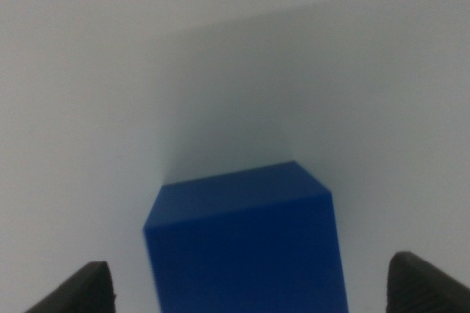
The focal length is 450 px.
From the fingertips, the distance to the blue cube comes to 2.1 cm.
